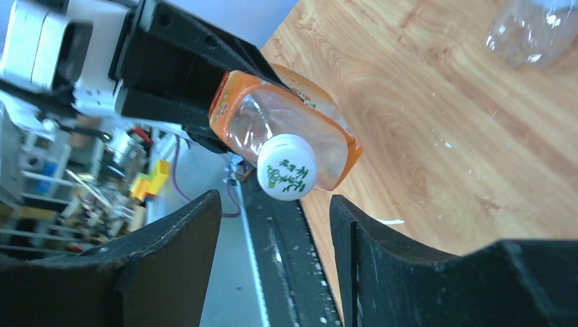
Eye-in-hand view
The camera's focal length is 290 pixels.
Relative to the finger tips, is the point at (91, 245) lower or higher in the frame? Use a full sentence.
In the frame, the point at (91, 245) appears lower than the finger tips.

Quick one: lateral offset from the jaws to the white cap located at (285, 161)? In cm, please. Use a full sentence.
The side-to-side move that centers the gripper on the white cap located at (285, 161) is 0.6 centimetres to the right.

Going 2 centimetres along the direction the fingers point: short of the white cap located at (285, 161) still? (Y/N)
N

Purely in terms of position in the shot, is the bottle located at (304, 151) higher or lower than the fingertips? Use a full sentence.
In the shot, the bottle located at (304, 151) appears higher than the fingertips.

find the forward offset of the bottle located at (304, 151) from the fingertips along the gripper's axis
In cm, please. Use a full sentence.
The gripper's remaining advance to be level with the bottle located at (304, 151) is 1.2 centimetres.

